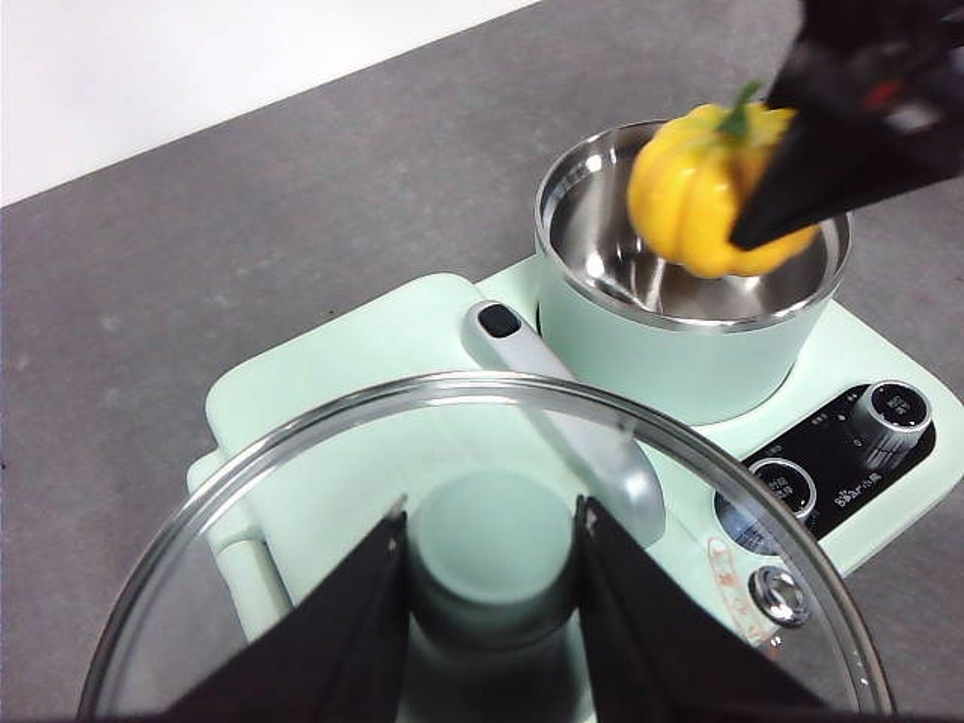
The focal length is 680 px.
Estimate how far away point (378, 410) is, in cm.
18.0
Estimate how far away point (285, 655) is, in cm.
7.6
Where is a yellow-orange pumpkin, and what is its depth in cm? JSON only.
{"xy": [696, 190], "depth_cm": 28.7}
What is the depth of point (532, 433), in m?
0.19
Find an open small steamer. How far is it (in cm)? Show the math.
Location: (680, 347)
Opposite edges: (534, 206), (803, 342)
Apparent size = sqrt((803 - 534)^2 + (342 - 206)^2) = 301 px
True size: about 15.2 cm
Depth = focal length * true size / apparent size = 680 * 15.2 / 301 = 34.3 cm
